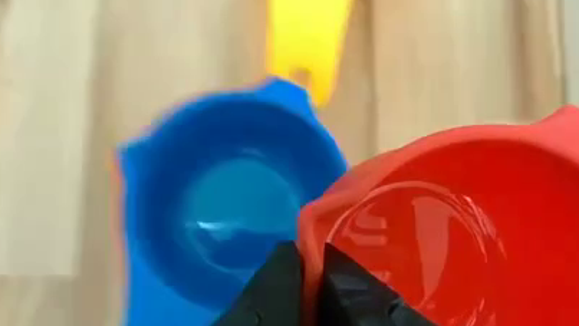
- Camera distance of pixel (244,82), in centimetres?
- 22.4 centimetres
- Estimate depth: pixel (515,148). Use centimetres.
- 10.6 centimetres
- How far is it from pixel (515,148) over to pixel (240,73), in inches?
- 5.7 inches
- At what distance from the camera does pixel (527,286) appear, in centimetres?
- 11.9 centimetres
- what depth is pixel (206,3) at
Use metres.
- 0.230 metres
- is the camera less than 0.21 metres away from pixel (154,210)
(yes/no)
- Yes
